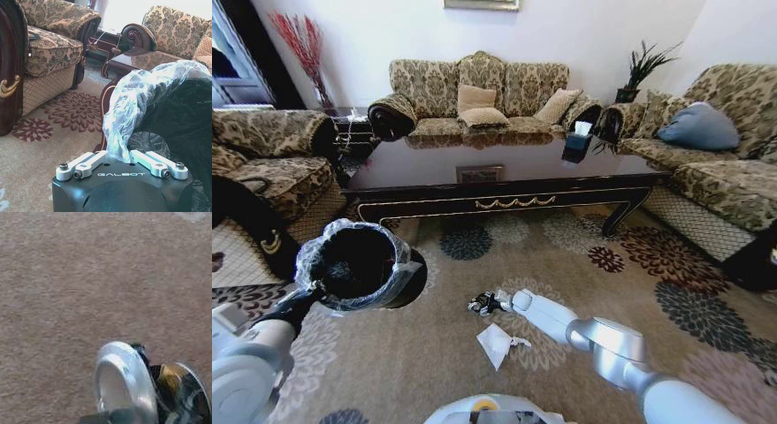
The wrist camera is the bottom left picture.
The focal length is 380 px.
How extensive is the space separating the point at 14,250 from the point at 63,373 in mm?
139

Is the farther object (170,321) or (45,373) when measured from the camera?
(170,321)

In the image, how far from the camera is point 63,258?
0.348 metres

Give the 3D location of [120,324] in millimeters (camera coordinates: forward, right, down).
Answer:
(300, 12, 5)

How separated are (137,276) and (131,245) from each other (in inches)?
1.89

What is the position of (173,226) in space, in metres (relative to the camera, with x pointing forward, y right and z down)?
(0.407, 0.074, -0.098)

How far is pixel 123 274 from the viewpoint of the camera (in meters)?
0.343

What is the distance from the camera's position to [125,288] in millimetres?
329

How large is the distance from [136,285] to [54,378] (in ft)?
0.393

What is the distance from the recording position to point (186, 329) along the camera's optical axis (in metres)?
0.304

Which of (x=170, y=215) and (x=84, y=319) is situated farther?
(x=170, y=215)

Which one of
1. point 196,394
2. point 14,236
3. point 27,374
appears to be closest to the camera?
point 196,394

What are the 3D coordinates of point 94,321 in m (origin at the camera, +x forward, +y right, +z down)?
(0.299, -0.008, 0.003)

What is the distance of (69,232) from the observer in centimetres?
37.6

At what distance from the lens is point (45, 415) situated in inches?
9.38

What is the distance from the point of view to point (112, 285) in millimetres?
330

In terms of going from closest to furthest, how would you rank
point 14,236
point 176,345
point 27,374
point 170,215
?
point 27,374
point 176,345
point 14,236
point 170,215

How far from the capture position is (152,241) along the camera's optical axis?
38.3 cm

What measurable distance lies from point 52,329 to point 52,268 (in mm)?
71

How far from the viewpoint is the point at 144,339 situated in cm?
29.2

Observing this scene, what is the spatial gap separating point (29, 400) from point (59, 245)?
0.167 metres

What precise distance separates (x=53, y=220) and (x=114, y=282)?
0.104 meters
